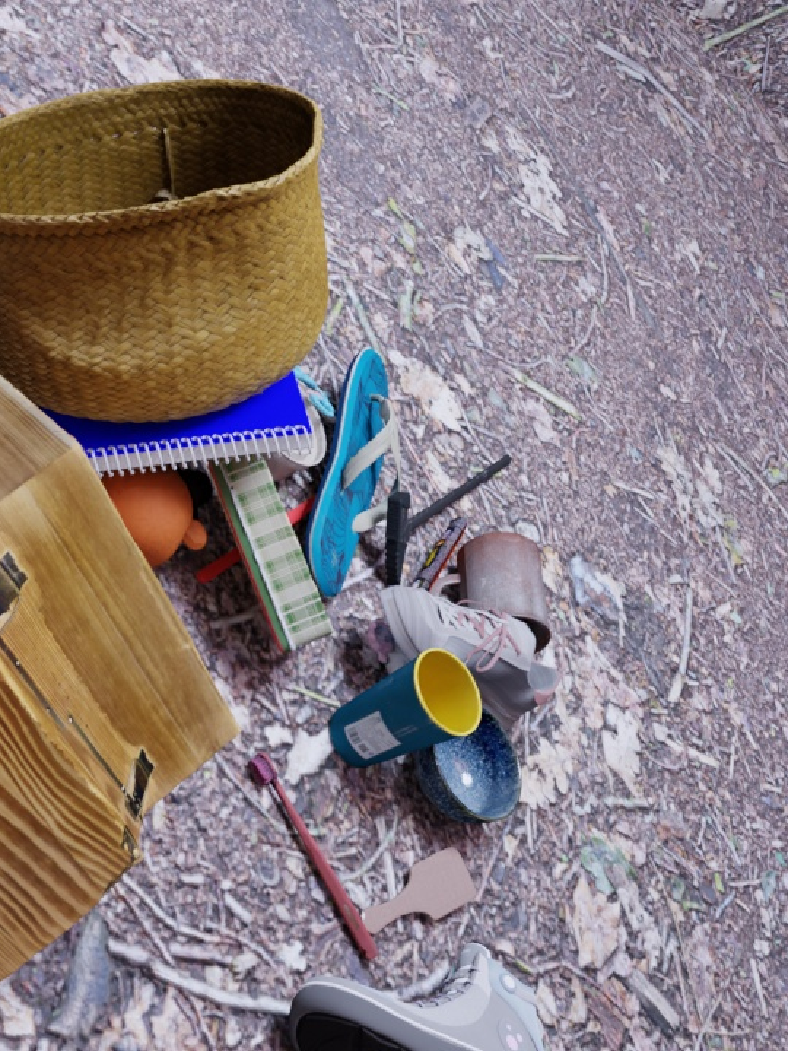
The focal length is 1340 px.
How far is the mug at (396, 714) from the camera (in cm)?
116.0
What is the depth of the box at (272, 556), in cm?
114.7
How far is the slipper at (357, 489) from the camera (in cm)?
130.1
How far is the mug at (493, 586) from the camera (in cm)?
136.5
